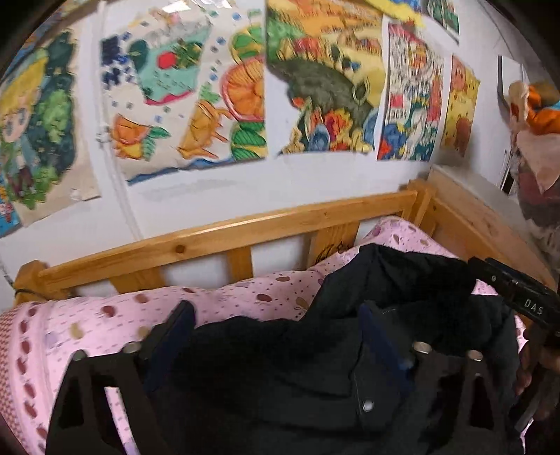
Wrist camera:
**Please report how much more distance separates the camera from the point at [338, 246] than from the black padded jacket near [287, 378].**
~33.6cm

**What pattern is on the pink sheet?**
Spotted

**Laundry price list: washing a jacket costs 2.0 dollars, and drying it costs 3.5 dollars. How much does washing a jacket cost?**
2.0 dollars

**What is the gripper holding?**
The gripper does not appear to be holding anything.

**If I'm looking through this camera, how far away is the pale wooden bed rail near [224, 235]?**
~36.4cm

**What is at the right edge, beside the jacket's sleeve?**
It is a black Nikon camera.

